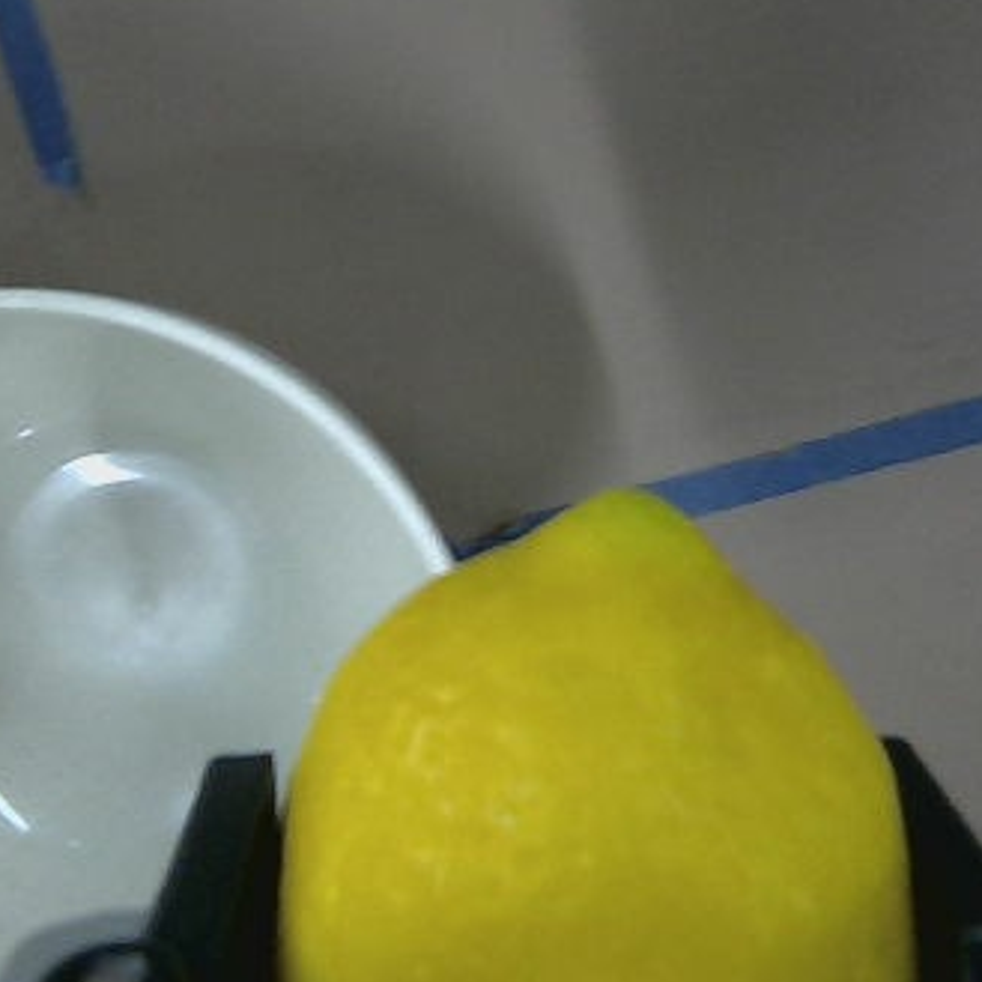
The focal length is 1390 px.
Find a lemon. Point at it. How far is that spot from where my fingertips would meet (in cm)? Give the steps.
Where the fingertips would meet: pixel (552, 813), depth ≈ 16.0 cm
Lemon: pixel (595, 798), depth ≈ 11.5 cm
Ahead = object depth - fingertip depth = 11.5 - 16.0 = -4.5 cm
Right of the fingertips ≈ 0.0 cm
Down from the fingertips ≈ -1.7 cm
Straight-line distance = √(ahead² + right² + down²) = √((-4.5)² + 0.0² + (-1.7)²) = 4.8 cm
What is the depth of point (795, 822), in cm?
11.7
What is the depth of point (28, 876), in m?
0.280
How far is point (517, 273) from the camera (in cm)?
28.5
